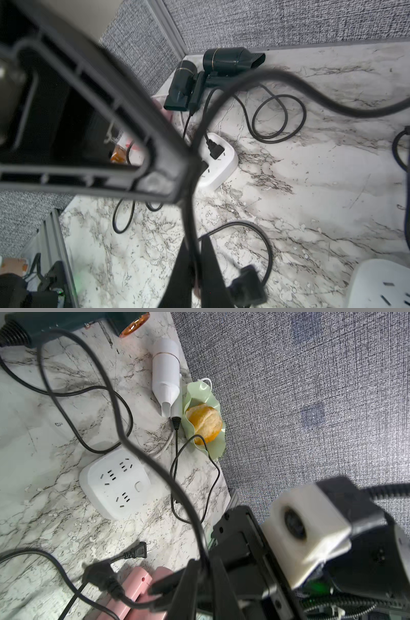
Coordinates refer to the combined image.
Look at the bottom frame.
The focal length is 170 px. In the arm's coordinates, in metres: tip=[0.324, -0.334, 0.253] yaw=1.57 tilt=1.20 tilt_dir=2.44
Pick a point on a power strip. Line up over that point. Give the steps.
Power strip: pixel (115, 482)
Where the gripper would land: (39, 547)
Error right in the image ≈ 0.067 m
Error up in the image ≈ 0.087 m
Image right, in the arm's axes = (cos(yaw), sin(yaw)) = (cos(1.57), sin(1.57)) = (0.001, 1.000)
Image up, in the arm's axes = (-sin(yaw), cos(yaw)) = (-1.000, 0.001)
Move = error right × image right + error up × image up = 0.067 × (0.001, 1.000) + 0.087 × (-1.000, 0.001) = (-0.087, 0.067) m
New position = tip + move = (0.324, -0.334) + (-0.087, 0.067) = (0.237, -0.267) m
Length of the move = √((-0.087)² + 0.067²) = 0.110 m
Already lined up (within 0.02 m)? 0.110 ≥ 0.02, so no
